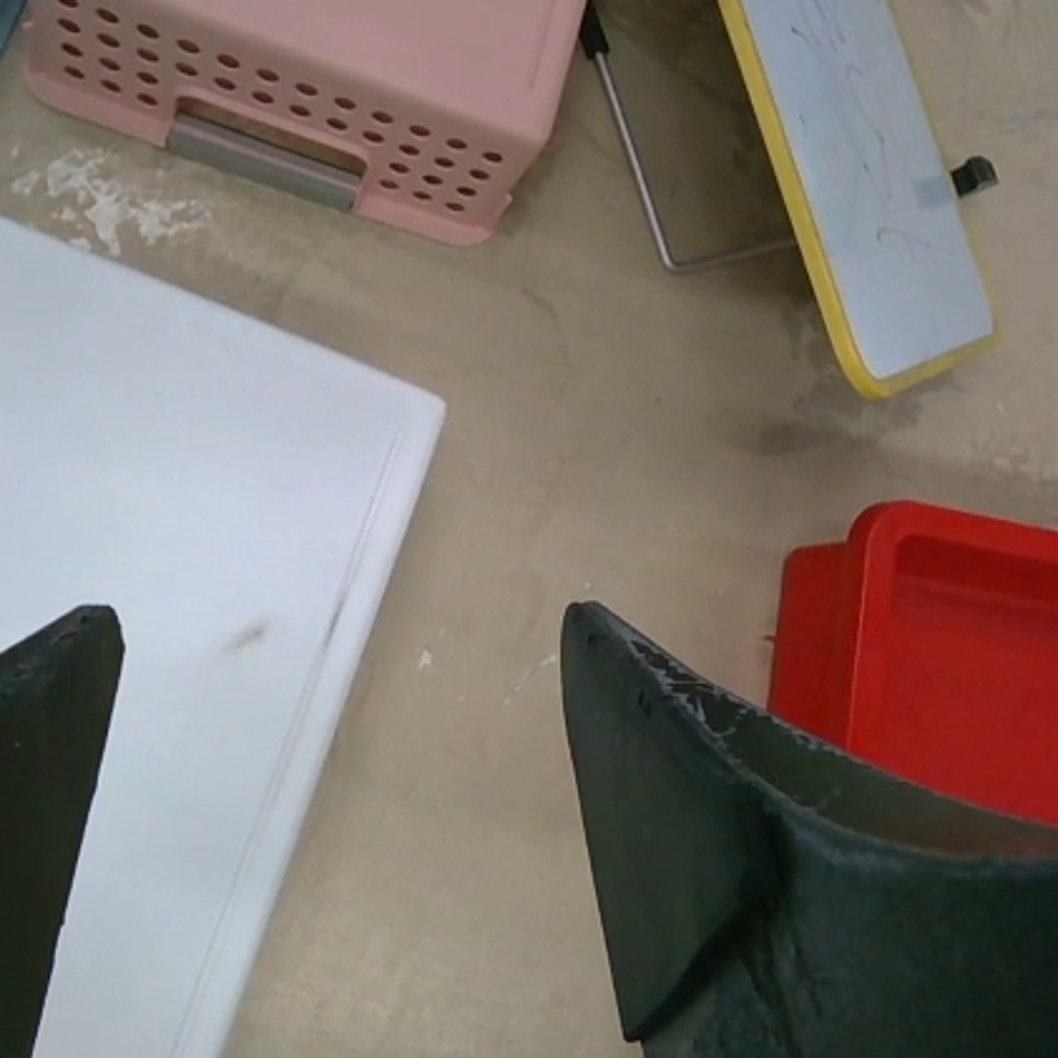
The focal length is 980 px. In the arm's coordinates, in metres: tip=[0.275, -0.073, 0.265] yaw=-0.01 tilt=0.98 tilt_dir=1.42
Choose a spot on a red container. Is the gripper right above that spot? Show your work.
Red container: pixel (986, 657)
Spot straight below the gripper: (250, 612)
Gap right in the image ~ 0.356 m
Gap up in the image ~ -0.023 m
Image right, in the arm's axes = (cos(yaw), sin(yaw)) = (cos(-0.01), sin(-0.01)) = (1.000, -0.010)
Image up, in the arm's axes = (-sin(yaw), cos(yaw)) = (0.010, 1.000)
Move = gap right * image right + gap up * image up = 0.356 * (1.000, -0.010) + (-0.023) * (0.010, 1.000) = (0.356, -0.027) m
New position = tip + move = (0.275, -0.073) + (0.356, -0.027) = (0.631, -0.100) m
Distance to move = sqrt(0.356**2 + (-0.027)**2) = 0.357 m
Lined up (within 0.02 m)? 0.357 >= 0.02, so no
